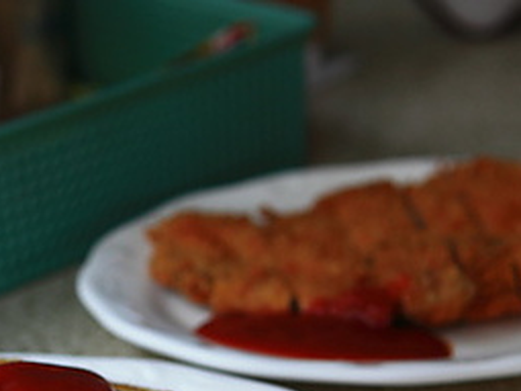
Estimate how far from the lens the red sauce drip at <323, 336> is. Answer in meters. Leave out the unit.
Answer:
0.757
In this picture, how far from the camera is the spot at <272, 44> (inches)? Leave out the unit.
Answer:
36.4
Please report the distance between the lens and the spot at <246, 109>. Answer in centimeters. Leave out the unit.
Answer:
93.2
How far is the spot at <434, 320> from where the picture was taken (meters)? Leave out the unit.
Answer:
0.769
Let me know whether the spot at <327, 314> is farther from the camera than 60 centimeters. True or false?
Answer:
True
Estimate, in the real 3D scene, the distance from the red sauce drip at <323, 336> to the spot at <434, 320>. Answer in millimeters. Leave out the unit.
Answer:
45
